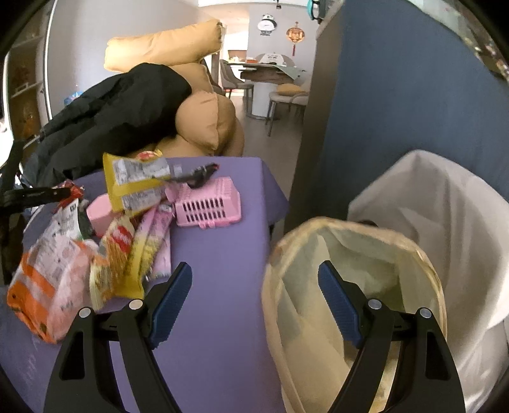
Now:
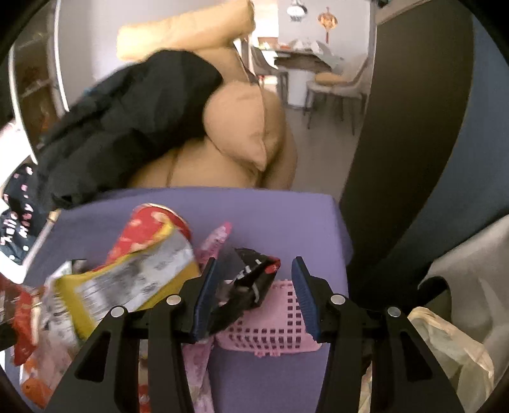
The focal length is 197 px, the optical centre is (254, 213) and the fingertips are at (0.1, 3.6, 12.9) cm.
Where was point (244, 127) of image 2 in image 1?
[204, 121]
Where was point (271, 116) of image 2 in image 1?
[223, 112]
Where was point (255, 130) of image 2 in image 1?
[211, 123]
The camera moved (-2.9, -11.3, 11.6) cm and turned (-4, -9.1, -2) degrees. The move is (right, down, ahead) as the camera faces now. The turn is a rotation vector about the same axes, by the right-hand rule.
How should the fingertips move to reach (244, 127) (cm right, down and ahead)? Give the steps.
Same point in image 1: (204, 121)
Lens distortion: too large to triangulate
Depth ≈ 30.8 cm
Right of the camera ≈ -1.7 cm
Down from the camera ≈ -14.5 cm
From the fingertips = (right, down, depth) − fingertips = (-1.7, -14.5, 30.8) − (0.1, 3.6, 12.9) = (-1.8, -18.1, 17.9) cm
Between the fingers? no
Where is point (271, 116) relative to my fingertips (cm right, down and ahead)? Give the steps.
Same point in image 1: (223, 112)
Lens distortion: too large to triangulate
Depth ≈ 30.5 cm
Right of the camera ≈ 2.8 cm
Down from the camera ≈ -16.6 cm
From the fingertips = (right, down, depth) − fingertips = (2.8, -16.6, 30.5) − (0.1, 3.6, 12.9) = (2.7, -20.2, 17.6) cm
Between the fingers? no
